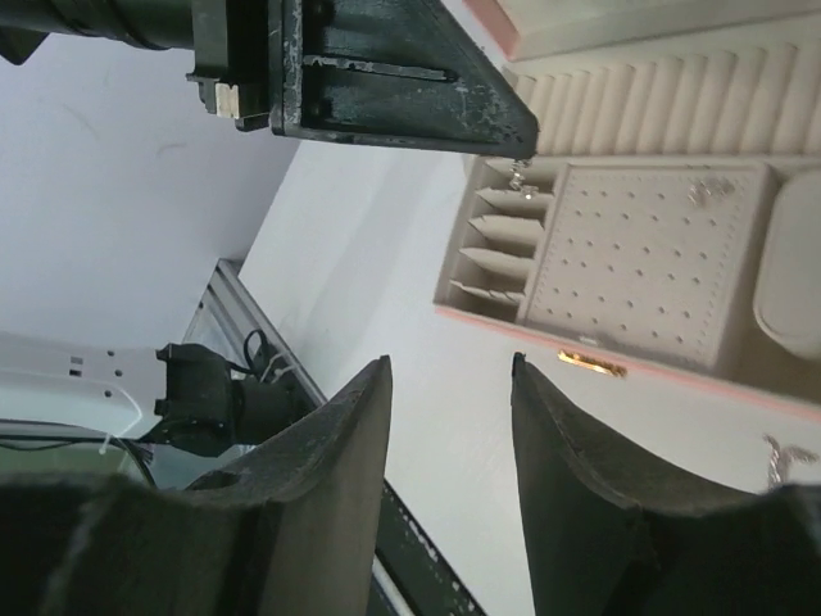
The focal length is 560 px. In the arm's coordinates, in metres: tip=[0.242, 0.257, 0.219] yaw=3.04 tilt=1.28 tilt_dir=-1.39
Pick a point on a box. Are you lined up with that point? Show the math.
Box: pixel (801, 86)
Going straight down, the gripper lands at: (718, 418)
Offset right in the picture ≈ 0.074 m
Offset up in the picture ≈ 0.140 m
Picture right, in the arm's axes = (cos(yaw), sin(yaw)) = (cos(3.04), sin(3.04)) = (-0.995, 0.101)
Picture up, in the arm's axes = (-sin(yaw), cos(yaw)) = (-0.101, -0.995)
Move = offset right × picture right + offset up × picture up = 0.074 × (-0.995, 0.101) + 0.140 × (-0.101, -0.995) = (-0.088, -0.132) m
New position = tip + move = (0.242, 0.257) + (-0.088, -0.132) = (0.154, 0.125) m
Distance to move = √((-0.088)² + (-0.132)²) = 0.159 m
Lined up (within 0.02 m)? 0.159 ≥ 0.02, so no
